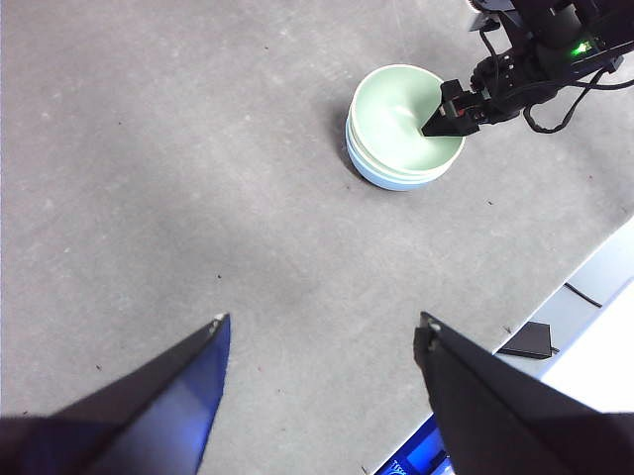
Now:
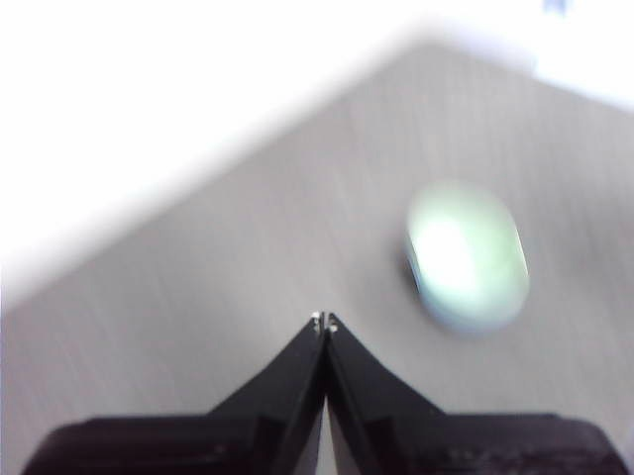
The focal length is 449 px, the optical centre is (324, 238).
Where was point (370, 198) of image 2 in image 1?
[319, 33]
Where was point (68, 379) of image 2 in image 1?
out of view
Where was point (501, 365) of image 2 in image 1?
[418, 242]
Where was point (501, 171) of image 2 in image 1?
[470, 32]
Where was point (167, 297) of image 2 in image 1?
[52, 107]
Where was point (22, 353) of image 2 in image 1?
out of view
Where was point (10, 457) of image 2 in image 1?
out of view
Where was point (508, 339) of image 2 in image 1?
[431, 218]
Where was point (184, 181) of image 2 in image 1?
out of view
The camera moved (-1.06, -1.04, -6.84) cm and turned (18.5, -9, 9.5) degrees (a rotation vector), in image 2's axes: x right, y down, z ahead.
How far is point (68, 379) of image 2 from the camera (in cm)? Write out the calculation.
Same point in image 1: out of view, so can't triangulate
Depth by eye ≈ 61.8 cm
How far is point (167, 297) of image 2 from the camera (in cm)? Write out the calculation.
Same point in image 1: (52, 107)
Lens distortion: small
With the camera's turn undone = (52, 107) rotated by (-18.5, 9, -9.5) degrees = (142, 295)
Shift in x = 142 - 167 = -25 px
Pixels from centre = 142 - 324 = -182 px
Depth = (focal length × move right - pixels from centre × move ahead) / shift = (449 × (-1.06) - (-182) × (-6.84)) / (-25) = (-475.94 - 1244.88) / (-25) = -1720.82 / (-25) = 68.8 cm
